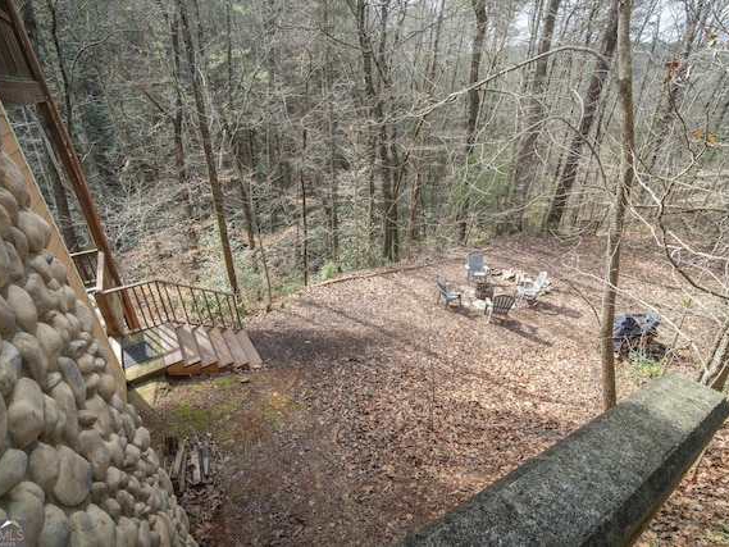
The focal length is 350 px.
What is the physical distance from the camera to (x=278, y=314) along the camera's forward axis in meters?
8.68

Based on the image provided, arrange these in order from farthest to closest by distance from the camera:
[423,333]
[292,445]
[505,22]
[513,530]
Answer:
[505,22]
[423,333]
[292,445]
[513,530]

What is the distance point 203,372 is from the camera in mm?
5784

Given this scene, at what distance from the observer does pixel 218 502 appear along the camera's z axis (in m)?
3.75

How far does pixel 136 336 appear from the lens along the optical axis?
569 centimetres

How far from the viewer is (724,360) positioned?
11.3 ft

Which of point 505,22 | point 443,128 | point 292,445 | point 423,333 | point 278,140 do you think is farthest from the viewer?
point 278,140

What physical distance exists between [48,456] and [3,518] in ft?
1.04

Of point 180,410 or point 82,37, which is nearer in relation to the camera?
point 180,410

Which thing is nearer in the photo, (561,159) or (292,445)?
(292,445)

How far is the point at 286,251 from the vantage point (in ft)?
45.9

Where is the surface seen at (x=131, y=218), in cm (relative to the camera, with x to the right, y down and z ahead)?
(-701, -166, 1034)

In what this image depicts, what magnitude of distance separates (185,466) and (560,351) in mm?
7082

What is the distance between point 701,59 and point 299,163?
1039 centimetres

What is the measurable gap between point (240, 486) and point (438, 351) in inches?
179

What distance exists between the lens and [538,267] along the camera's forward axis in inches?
429

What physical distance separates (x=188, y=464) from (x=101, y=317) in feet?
9.24

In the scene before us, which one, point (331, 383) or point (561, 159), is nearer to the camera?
point (331, 383)

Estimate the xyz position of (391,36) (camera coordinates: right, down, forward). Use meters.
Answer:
(0.88, -7.87, 11.70)

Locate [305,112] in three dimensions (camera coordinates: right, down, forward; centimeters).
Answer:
(-228, -620, 1345)

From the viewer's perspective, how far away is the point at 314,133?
41.8 ft

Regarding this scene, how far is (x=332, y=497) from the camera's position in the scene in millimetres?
3983

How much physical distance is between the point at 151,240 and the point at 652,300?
14248 millimetres
